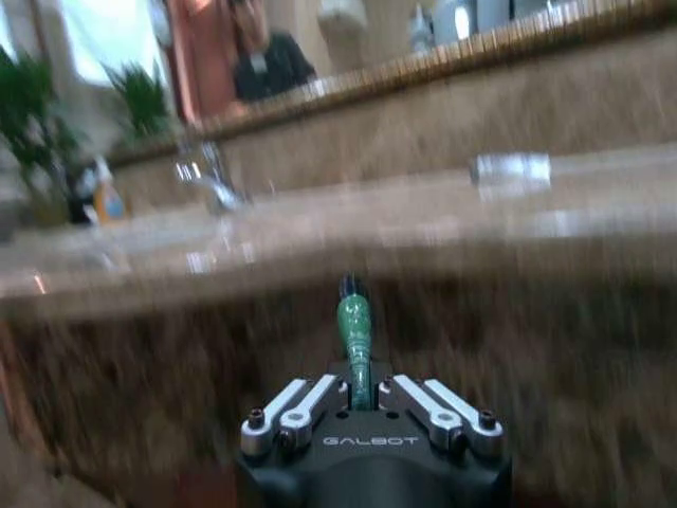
Checking: how far is the spot at (188,385) from my camera right now?
1. 26.5 centimeters 2. 40.2 centimeters 3. 17.4 centimeters
=> 2
distance camera the spot at (250,87)
1. 333.8 centimeters 2. 185.3 centimeters
=> 2
Tell me how far into the scene the spot at (98,362) sits, measured from the camera.
1. 40.3 centimeters 2. 104.9 centimeters 3. 25.0 centimeters 4. 65.0 centimeters
=> 1
In this picture, how far from the camera is the spot at (497,393)?
1. 19.3 centimeters 2. 33.9 centimeters
=> 2
Find the distance between the spot at (329,156) and the camera.
1. 19.6 centimeters 2. 39.5 centimeters 3. 79.7 centimeters
=> 3
the spot at (96,168) vs the spot at (164,330), which is further away
1. the spot at (164,330) 2. the spot at (96,168)
=> 2
